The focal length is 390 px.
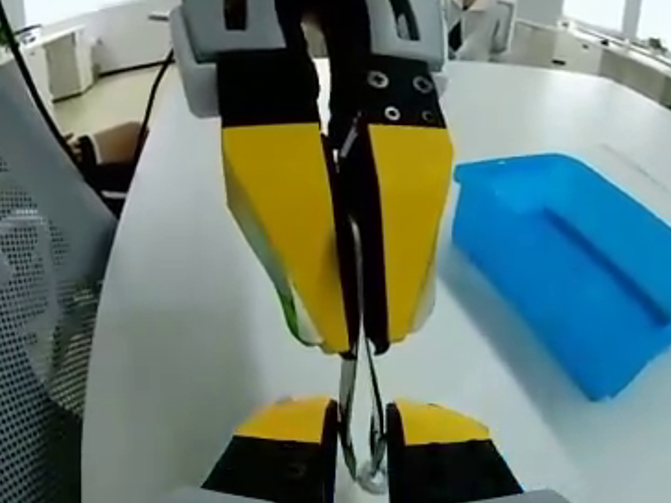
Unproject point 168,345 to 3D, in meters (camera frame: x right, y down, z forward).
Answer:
(-0.089, 0.051, 0.190)

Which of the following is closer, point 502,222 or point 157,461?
point 157,461

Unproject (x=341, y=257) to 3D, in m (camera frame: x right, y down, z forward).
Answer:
(0.001, 0.001, 0.078)

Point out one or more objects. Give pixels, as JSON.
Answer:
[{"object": "tweezers", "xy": [349, 386]}]

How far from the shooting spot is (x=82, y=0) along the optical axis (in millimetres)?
3016

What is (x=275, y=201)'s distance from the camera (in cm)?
7.5

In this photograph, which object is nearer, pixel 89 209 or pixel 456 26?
pixel 89 209

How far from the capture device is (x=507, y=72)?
0.728 metres

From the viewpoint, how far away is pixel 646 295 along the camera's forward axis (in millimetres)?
208

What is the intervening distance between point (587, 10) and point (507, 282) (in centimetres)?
555.4

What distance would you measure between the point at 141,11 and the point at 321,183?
4.721m

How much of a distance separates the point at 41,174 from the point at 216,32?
8.86 inches

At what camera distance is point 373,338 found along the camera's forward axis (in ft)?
0.266

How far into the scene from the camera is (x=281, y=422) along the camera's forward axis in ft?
0.296

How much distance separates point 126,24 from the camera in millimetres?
3371

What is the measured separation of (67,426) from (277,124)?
0.668 feet

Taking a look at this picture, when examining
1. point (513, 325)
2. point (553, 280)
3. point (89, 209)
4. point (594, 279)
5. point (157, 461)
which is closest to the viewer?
point (157, 461)

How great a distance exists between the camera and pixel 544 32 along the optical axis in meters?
2.972
